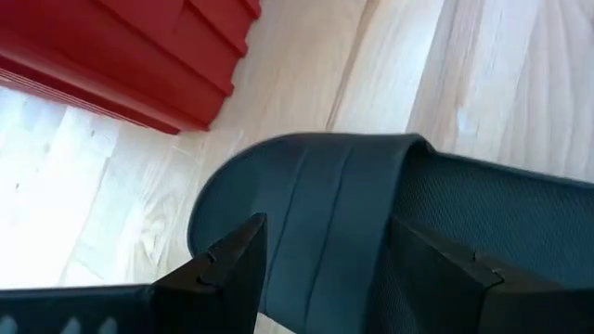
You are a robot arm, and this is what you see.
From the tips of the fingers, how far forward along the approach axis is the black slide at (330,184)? Something like 2.1cm.
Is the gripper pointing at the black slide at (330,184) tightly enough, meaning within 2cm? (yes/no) Yes
